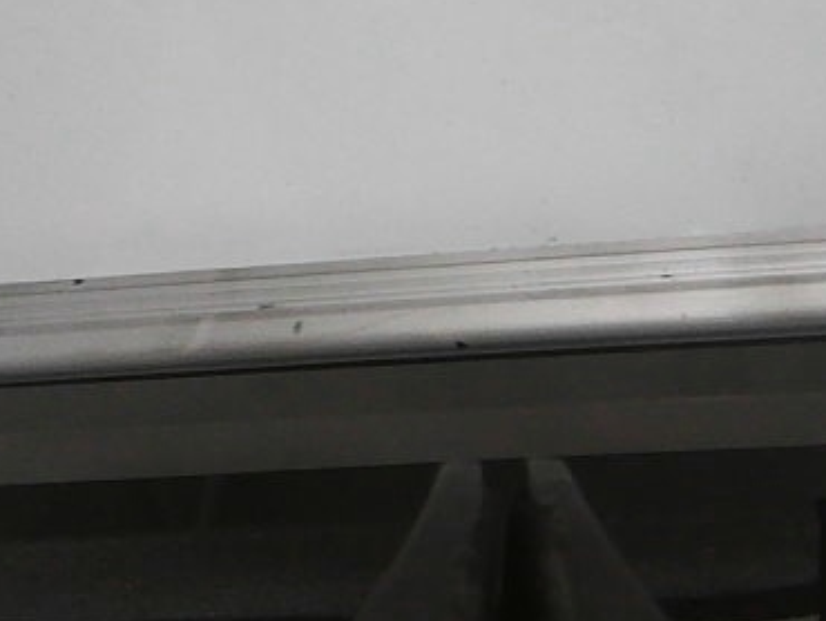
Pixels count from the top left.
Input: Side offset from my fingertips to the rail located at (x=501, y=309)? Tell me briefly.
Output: For the rail located at (x=501, y=309): 0.002 m right.
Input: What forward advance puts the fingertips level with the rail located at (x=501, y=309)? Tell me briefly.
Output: 0.101 m forward.
